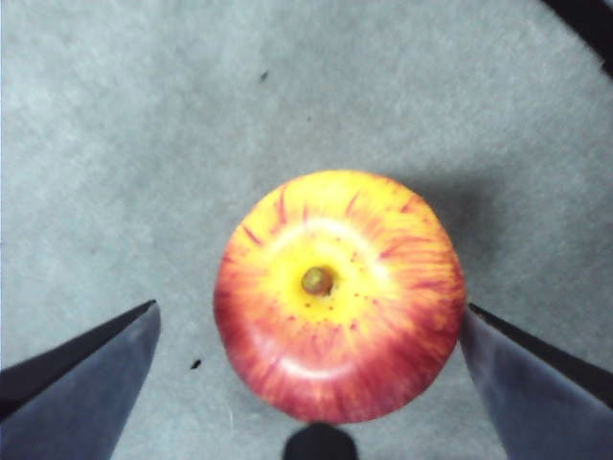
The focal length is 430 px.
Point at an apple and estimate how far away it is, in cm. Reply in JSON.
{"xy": [338, 295], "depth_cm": 10.3}
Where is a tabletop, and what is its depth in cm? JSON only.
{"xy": [144, 144], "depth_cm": 18.0}
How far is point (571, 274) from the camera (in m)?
0.157
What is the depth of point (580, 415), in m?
0.083
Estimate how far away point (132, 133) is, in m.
0.182
